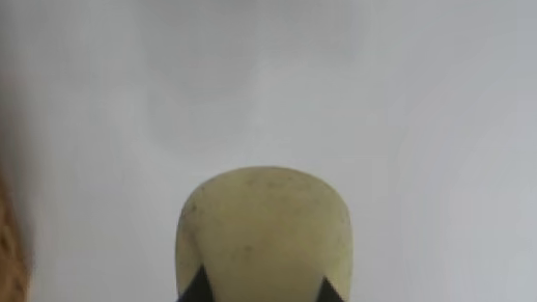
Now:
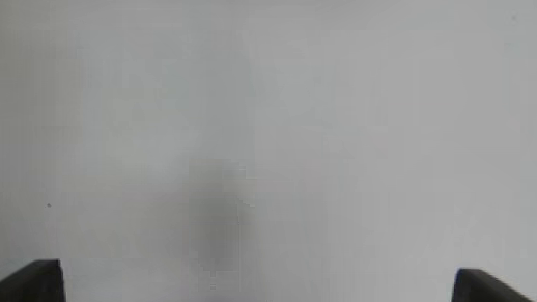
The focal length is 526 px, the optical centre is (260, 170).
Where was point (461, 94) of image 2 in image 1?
out of view
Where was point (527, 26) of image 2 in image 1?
out of view
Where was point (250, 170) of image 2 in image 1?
out of view
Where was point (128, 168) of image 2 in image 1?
out of view
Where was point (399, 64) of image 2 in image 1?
out of view
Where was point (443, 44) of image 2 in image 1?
out of view
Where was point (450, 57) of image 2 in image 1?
out of view
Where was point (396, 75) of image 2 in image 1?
out of view
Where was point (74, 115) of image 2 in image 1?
out of view
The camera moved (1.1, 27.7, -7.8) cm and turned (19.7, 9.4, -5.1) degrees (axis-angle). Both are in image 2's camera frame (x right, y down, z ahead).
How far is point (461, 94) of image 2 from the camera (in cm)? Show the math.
Match in image 1: out of view, so can't triangulate
Depth ≈ 28.1 cm
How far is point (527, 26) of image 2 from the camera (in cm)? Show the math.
Match in image 1: out of view, so can't triangulate
Depth ≈ 28.5 cm
